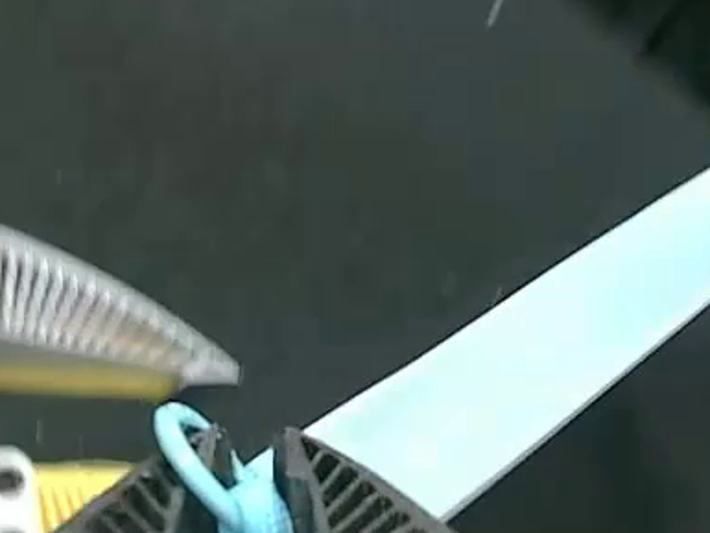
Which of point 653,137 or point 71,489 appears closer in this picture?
point 71,489

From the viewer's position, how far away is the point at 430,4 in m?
0.398

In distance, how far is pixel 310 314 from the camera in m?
0.297

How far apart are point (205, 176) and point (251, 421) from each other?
0.322 ft

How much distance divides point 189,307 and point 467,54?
7.28 inches

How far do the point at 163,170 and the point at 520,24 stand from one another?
0.637 feet

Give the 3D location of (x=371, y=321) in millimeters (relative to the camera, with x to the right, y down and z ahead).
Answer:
(6, 20, 302)

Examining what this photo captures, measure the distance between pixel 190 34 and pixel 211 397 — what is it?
0.161m

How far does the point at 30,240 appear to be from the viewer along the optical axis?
0.281 meters

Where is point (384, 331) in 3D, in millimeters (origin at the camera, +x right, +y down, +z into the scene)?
(11, 23, 301)

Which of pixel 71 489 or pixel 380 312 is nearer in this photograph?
pixel 71 489

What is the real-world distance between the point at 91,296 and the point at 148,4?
0.710 ft

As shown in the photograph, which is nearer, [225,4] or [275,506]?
[275,506]

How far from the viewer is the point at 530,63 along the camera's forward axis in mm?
395

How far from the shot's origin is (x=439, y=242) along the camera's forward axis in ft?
1.079

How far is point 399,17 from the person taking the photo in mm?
388

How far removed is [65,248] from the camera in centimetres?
28.3

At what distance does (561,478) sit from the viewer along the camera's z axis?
0.292 m

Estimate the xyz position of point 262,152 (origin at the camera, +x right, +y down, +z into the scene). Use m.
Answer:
(-0.036, -0.045, 0.328)

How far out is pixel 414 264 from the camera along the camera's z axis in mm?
320

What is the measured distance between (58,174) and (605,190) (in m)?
0.225
